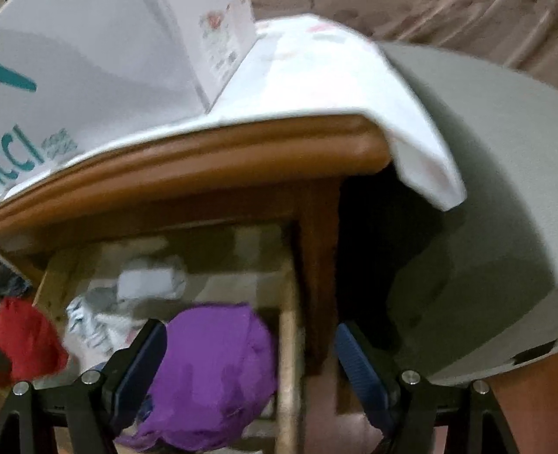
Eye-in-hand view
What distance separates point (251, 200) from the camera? 0.163 m
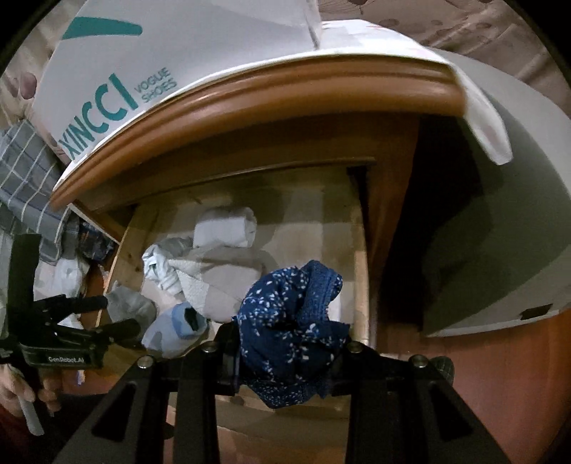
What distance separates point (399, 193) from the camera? 0.162 m
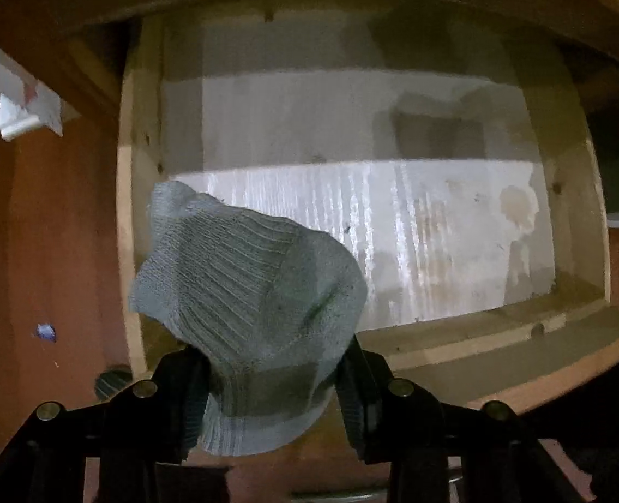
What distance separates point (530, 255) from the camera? 0.263 m
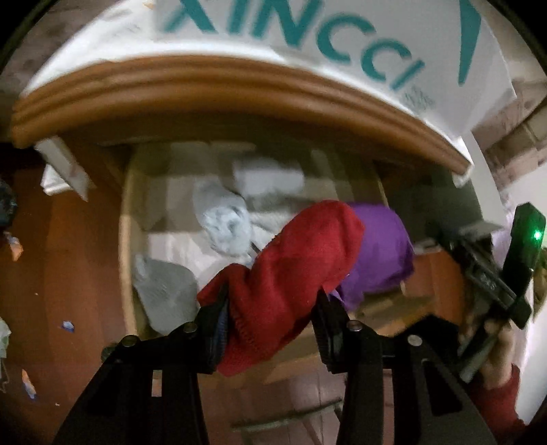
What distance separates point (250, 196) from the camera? 0.262 m
